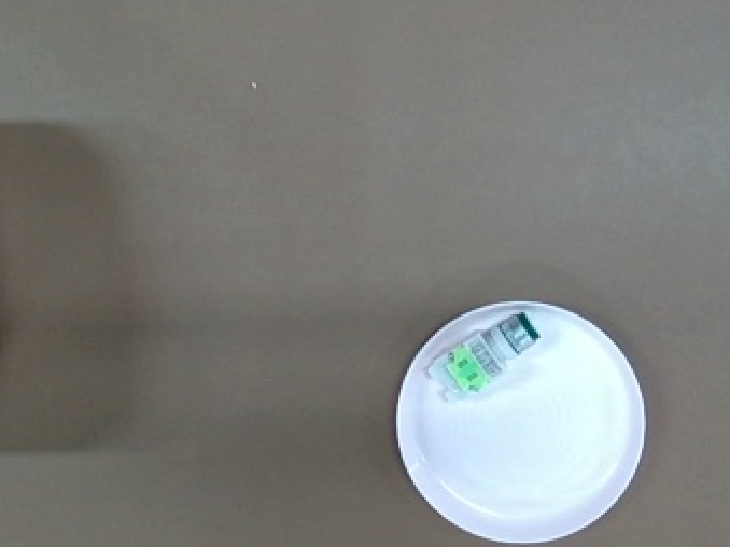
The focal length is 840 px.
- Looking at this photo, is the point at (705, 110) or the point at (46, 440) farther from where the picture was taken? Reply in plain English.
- Of the point at (705, 110) and the point at (46, 440), the more distant from the viewpoint is the point at (46, 440).
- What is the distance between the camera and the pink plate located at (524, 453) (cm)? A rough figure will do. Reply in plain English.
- In camera coordinates, the pink plate located at (524, 453) has a depth of 62 centimetres.
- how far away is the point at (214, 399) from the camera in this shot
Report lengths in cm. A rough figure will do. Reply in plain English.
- The distance between the lens and the point at (214, 399) is 67 centimetres.
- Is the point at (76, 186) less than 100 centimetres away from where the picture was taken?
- Yes.
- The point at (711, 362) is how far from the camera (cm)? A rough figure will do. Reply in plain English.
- The estimated depth of the point at (711, 362) from the camera is 59 centimetres.
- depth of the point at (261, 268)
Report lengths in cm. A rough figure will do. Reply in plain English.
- Seen from the camera, the point at (261, 268) lies at a depth of 65 centimetres.
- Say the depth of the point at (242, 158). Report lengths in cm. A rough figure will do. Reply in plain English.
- The point at (242, 158) is at a depth of 65 centimetres.
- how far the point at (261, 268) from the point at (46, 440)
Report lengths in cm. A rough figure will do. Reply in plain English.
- Measured in 3D, the distance from the point at (261, 268) to the point at (46, 440) is 23 centimetres.
